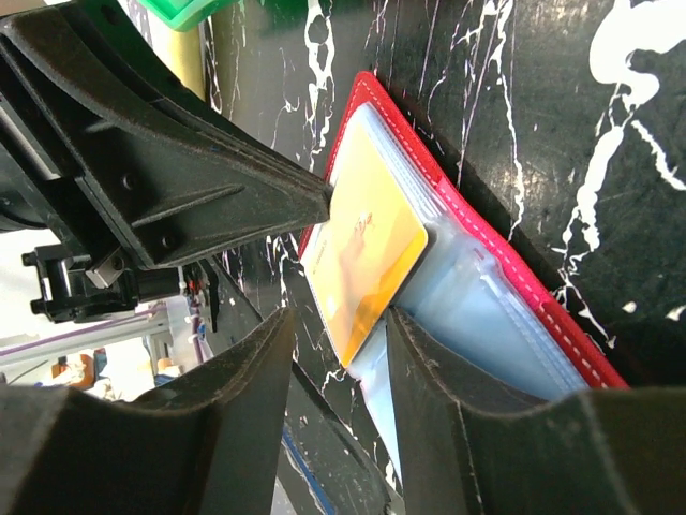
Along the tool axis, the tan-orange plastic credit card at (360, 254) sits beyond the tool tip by 19 mm.
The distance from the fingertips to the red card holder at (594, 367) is 81 mm.
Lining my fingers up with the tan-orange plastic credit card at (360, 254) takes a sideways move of 8 mm right.
